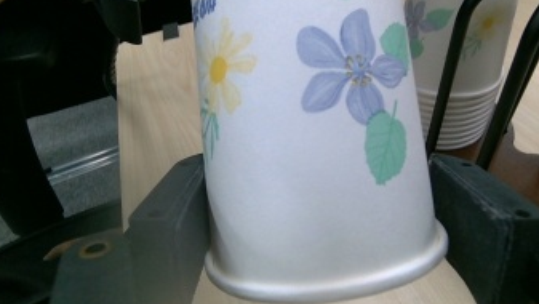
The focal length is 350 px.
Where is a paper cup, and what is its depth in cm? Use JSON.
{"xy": [328, 234], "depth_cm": 5.7}
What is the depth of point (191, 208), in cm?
6.7
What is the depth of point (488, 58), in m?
0.194
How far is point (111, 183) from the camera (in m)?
1.200
